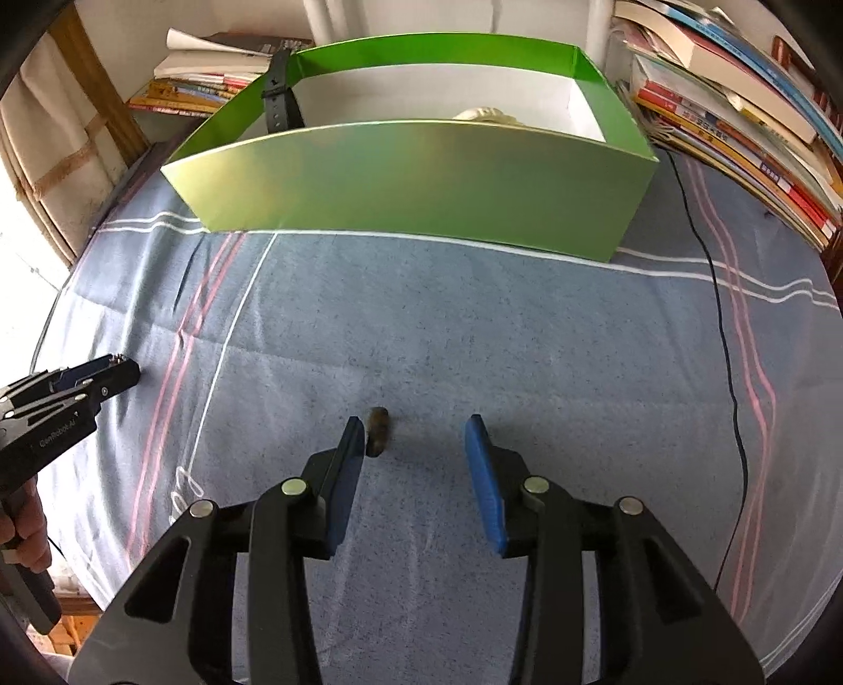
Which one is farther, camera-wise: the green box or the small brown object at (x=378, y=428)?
The small brown object

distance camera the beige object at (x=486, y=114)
15.9 cm

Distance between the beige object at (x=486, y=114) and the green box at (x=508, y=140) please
8.1 cm

